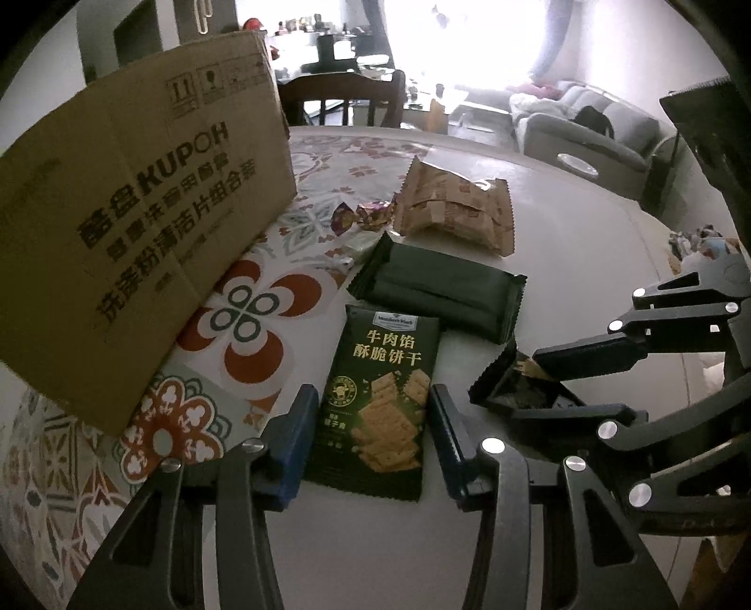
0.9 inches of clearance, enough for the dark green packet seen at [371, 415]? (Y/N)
N
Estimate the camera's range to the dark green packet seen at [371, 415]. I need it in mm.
113 millimeters
